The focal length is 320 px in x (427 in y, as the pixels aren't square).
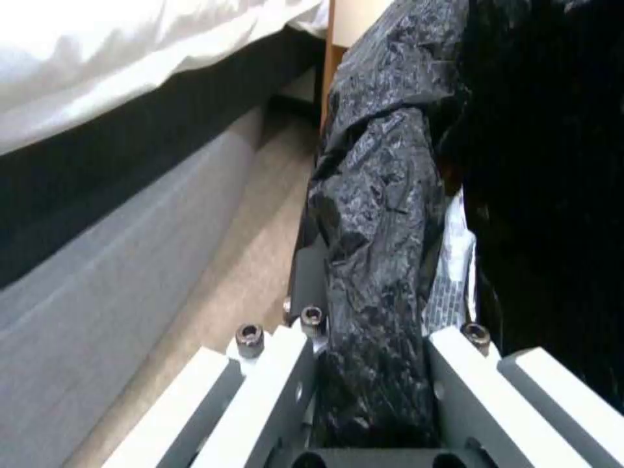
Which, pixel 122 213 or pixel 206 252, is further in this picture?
pixel 206 252

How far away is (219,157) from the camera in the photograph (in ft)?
2.012

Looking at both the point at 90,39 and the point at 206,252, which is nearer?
the point at 90,39

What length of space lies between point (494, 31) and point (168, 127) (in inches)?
16.24

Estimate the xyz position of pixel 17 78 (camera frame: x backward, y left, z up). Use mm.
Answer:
(-225, 210, 84)

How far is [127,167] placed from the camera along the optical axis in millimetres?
398

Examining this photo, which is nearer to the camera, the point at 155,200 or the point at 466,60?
the point at 466,60

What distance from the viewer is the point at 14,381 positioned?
316mm

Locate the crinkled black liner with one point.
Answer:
[377, 247]

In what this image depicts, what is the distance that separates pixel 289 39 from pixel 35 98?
550 millimetres

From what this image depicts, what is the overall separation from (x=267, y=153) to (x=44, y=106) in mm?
745

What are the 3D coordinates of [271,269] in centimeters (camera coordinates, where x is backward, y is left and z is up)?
(-64.9, 8.4, -5.0)

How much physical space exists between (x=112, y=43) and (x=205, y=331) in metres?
0.354

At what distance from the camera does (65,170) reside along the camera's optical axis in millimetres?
320

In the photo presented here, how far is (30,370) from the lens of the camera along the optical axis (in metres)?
0.326

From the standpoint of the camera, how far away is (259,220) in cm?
75.3

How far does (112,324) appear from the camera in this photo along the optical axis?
1.341 feet

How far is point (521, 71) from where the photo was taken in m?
0.157
